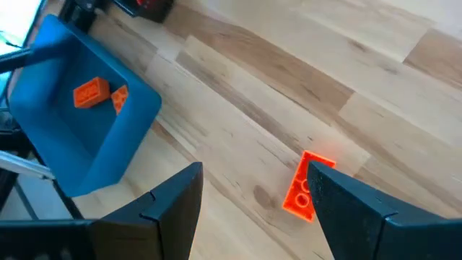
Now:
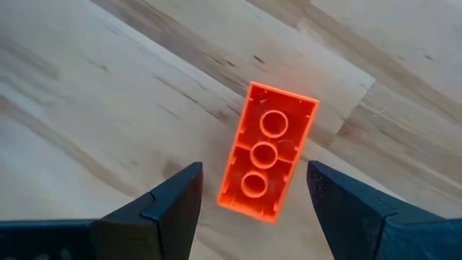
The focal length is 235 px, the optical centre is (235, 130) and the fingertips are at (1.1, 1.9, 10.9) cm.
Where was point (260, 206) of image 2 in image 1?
[304, 213]
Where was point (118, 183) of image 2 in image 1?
[229, 195]
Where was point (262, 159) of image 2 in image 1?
[306, 187]
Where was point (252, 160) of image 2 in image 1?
[302, 188]
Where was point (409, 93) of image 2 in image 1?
[389, 163]
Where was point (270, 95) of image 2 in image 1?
[313, 157]
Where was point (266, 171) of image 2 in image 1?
[308, 193]
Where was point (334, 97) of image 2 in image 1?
[349, 162]
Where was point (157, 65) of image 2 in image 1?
[259, 136]
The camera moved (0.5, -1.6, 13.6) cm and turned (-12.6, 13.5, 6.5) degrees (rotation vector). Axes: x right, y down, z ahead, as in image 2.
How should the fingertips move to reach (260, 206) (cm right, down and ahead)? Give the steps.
In image 1: (304, 213)
Lens distortion: small
Without the rotation = (304, 213) rotated by (12.6, -13.5, -6.5) degrees = (250, 151)
Parallax in y = 151 - 206 = -55 px
Pixels from centre = 151 - 130 = 21 px
Depth = (focal length * move down - pixels from centre * move ahead) / parallax = (235 * (-1.6) - 21 * 13.6) / (-55) = (-376 - 285.6) / (-55) = -661.6 / (-55) = 12.0 cm
Right of the camera = (x - centre x) * depth / focal length = (260 - 235) * 12.0 / 235 = 1.3 cm
Down from the camera = (y - centre y) * depth / focal length = (206 - 130) * 12.0 / 235 = 3.9 cm
Offset = (right, down, depth) - fingertips = (1.3, 3.9, 12.0) - (1.1, 1.9, 10.9) = (0.2, 2.0, 1.1) cm
Between the fingers? no
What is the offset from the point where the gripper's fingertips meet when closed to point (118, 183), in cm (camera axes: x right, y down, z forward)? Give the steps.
In image 1: (229, 195)
Lens distortion: small
Without the rotation = (229, 195) rotated by (12.6, -13.5, -6.5) degrees = (178, 146)
Parallax in x = 178 - 118 = 60 px
Pixels from centre = 178 - 235 = -57 px
Depth = (focal length * move right - pixels from centre * move ahead) / parallax = (235 * 0.5 - (-57) * 13.6) / 60 = (117.5 - (-775.2)) / 60 = 892.7 / 60 = 14.9 cm
Right of the camera = (x - centre x) * depth / focal length = (118 - 235) * 14.9 / 235 = -7.4 cm
Down from the camera = (y - centre y) * depth / focal length = (183 - 130) * 14.9 / 235 = 3.4 cm
Offset = (right, down, depth) - fingertips = (-7.4, 3.4, 14.9) - (1.1, 1.9, 10.9) = (-8.5, 1.5, 4.0) cm
Between the fingers? no
